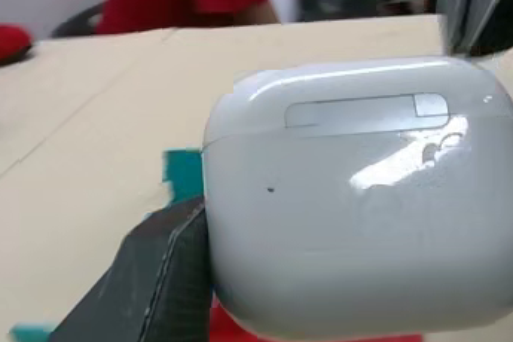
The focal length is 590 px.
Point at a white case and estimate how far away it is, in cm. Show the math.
Pixel: (372, 208)
Endpoints: (359, 62), (384, 335)
Apparent size = √((384 - 359)² + (335 - 62)²) = 274 px
Actual size ≈ 4.5 cm
Depth = focal length × actual size / apparent size = 590 × 4.5 / 274 = 9.7 cm
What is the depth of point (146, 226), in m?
0.089
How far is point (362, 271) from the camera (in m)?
0.086
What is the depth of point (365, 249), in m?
0.087
